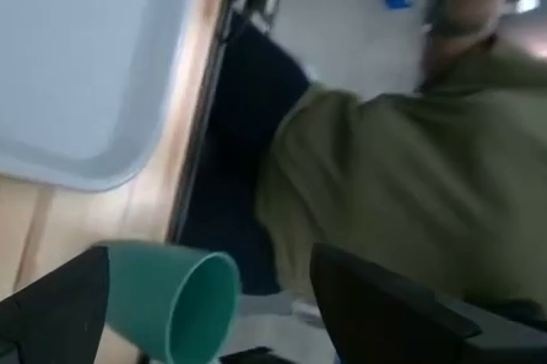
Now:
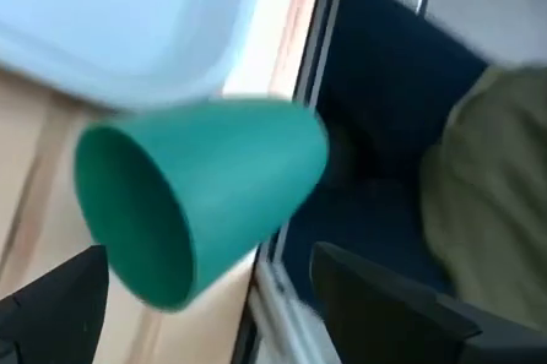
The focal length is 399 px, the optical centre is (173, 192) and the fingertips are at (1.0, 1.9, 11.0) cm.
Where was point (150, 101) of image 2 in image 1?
[99, 184]
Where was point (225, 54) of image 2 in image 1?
[147, 143]
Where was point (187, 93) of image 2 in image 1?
[125, 173]
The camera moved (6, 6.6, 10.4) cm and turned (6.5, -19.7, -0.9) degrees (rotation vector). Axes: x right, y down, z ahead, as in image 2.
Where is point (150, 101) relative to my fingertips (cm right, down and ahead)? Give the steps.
In image 1: (99, 184)
Lens distortion: small
Corrected for the turn = (99, 184) rotated by (-6.5, 19.7, 0.9) degrees = (237, 230)
Parallax in y = 230 - 101 = 129 px
Pixels from centre = 230 - 192 = 38 px
Depth = (focal length · move down - pixels from centre · move ahead) / parallax = (399 · 6.6 - 38 · 10.4) / 129 = (2633.4 - 395.2) / 129 = 2238.2 / 129 = 17.4 cm
Right of the camera = (x - centre x) · depth / focal length = (150 - 173) · 17.4 / 399 = -1.0 cm
Down from the camera = (y - centre y) · depth / focal length = (101 - 192) · 17.4 / 399 = -4.0 cm
Offset = (right, down, depth) - fingertips = (-1.0, -4.0, 17.4) - (1.0, 1.9, 11.0) = (-2.0, -5.9, 6.4) cm
Would the fingertips close on that exact spot? no
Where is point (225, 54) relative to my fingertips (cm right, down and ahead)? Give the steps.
In image 1: (147, 143)
Lens distortion: small
Corrected for the turn = (147, 143) rotated by (-6.5, 19.7, 0.9) degrees = (287, 189)
Parallax in y = 189 - 54 = 135 px
Pixels from centre = 189 - 192 = -3 px
Depth = (focal length · move down - pixels from centre · move ahead) / parallax = (399 · 6.6 - (-3) · 10.4) / 135 = (2633.4 - (-31.2)) / 135 = 2664.6 / 135 = 19.7 cm
Right of the camera = (x - centre x) · depth / focal length = (225 - 173) · 19.7 / 399 = 2.6 cm
Down from the camera = (y - centre y) · depth / focal length = (54 - 192) · 19.7 / 399 = -6.8 cm
Offset = (right, down, depth) - fingertips = (2.6, -6.8, 19.7) - (1.0, 1.9, 11.0) = (1.6, -8.7, 8.7) cm
Would the fingertips close on that exact spot? no
